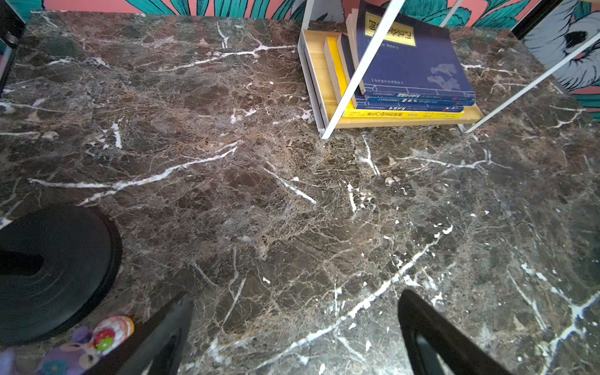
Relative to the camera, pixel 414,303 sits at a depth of 3.3 inches.
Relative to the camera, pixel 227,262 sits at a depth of 9.3 inches.
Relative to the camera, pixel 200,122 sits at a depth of 12.0 inches.
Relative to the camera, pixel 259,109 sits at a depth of 13.1 inches.
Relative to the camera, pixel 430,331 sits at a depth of 2.9 inches.
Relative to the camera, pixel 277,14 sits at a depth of 17.5 inches.
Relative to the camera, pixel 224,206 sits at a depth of 10.3 inches.
